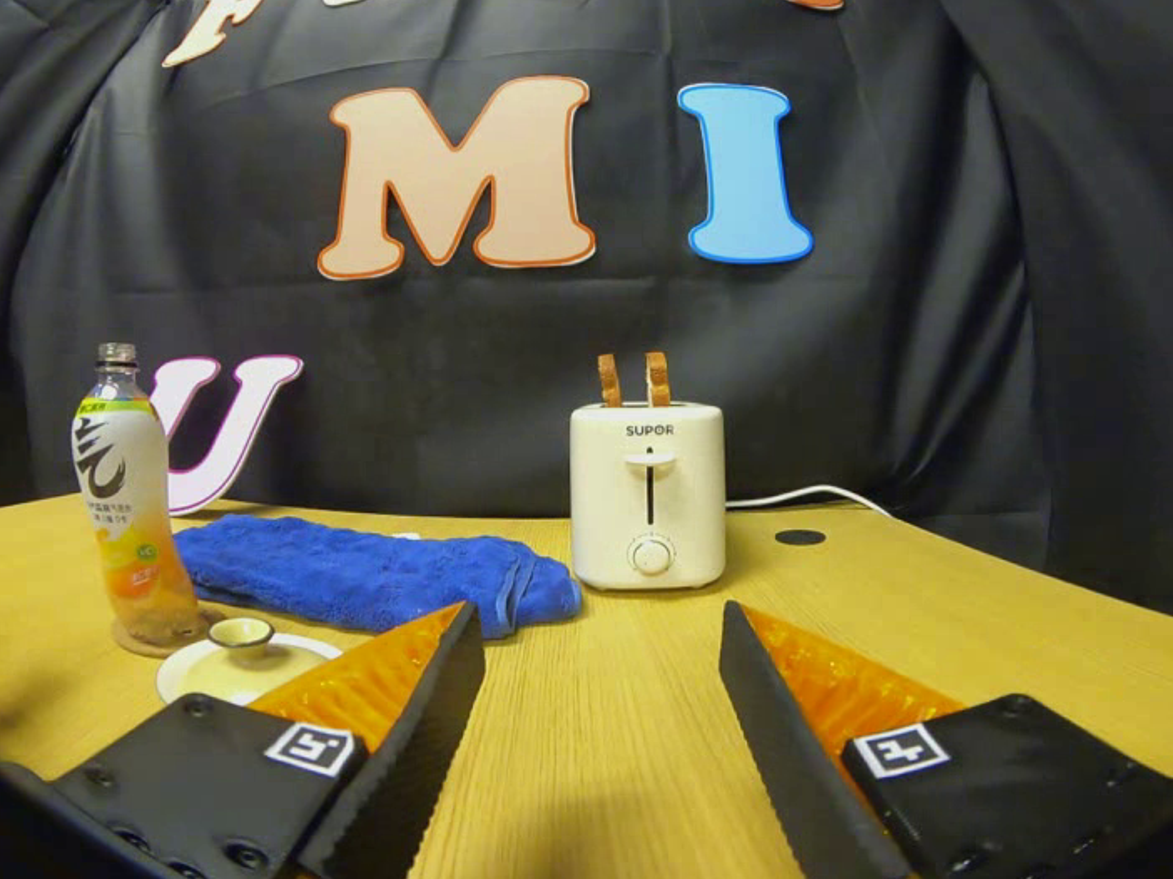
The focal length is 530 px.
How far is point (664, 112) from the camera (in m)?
0.656
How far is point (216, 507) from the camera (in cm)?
62.3
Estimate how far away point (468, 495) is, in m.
0.710
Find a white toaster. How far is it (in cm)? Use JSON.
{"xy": [649, 448], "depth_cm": 40.6}
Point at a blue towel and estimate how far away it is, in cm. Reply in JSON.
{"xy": [328, 574], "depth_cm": 35.5}
